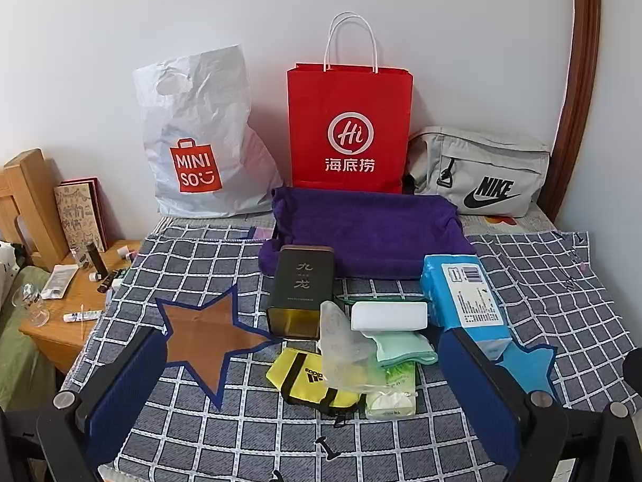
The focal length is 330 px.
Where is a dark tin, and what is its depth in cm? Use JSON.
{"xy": [301, 293], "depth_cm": 39.6}
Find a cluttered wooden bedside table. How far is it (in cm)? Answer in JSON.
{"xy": [71, 298], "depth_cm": 67.0}
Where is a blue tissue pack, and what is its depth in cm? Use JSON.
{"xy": [465, 298], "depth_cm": 38.4}
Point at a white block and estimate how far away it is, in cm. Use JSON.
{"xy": [390, 317], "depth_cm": 33.6}
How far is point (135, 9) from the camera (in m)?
0.519
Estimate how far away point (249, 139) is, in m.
0.548
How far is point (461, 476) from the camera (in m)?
0.246
